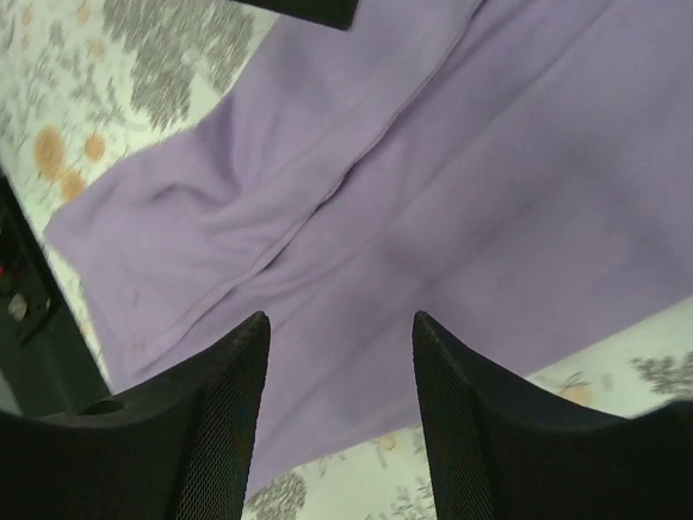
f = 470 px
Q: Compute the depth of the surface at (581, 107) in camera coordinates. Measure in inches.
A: 7.3 in
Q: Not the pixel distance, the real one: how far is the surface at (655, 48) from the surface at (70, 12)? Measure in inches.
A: 14.3 in
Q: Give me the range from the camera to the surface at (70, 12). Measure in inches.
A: 13.0 in
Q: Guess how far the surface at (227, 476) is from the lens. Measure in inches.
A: 3.7 in
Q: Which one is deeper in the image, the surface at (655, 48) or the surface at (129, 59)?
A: the surface at (129, 59)
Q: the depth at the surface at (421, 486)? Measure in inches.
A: 9.1 in
